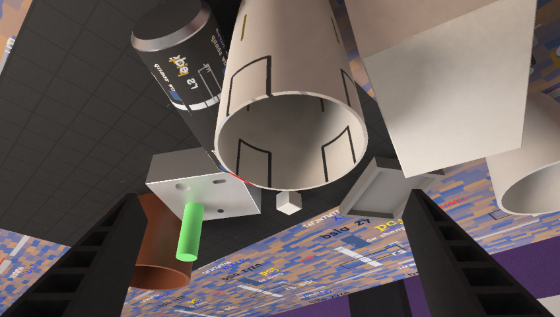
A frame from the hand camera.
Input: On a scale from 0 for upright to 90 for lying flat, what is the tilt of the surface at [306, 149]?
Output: 1 deg
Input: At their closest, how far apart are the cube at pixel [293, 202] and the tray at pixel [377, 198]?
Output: 6 cm
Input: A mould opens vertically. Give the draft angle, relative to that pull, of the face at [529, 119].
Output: 10 deg
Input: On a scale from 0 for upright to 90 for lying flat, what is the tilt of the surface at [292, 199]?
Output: 0 deg
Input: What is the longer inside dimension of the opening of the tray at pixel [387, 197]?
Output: 10 cm
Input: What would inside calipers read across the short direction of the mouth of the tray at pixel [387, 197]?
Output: 7 cm
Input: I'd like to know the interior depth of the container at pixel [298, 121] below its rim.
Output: 11 cm
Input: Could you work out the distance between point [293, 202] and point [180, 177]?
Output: 14 cm
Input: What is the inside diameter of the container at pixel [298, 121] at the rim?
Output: 7 cm
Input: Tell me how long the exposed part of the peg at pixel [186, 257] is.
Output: 6 cm
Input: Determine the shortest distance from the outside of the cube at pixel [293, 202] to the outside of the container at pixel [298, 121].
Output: 18 cm
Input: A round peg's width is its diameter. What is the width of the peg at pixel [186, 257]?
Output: 2 cm
